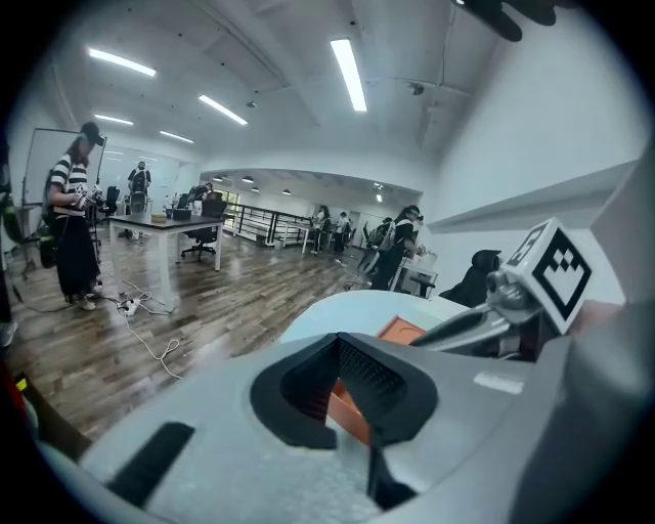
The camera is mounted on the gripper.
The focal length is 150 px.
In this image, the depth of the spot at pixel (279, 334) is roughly 1.23 m.
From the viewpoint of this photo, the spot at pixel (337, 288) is 2.49 m away.
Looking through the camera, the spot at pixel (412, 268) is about 2.06 m away.
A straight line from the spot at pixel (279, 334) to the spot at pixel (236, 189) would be 5.59 m long.
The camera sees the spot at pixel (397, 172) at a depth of 2.82 m.
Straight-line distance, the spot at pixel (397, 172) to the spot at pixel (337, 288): 2.64 m.
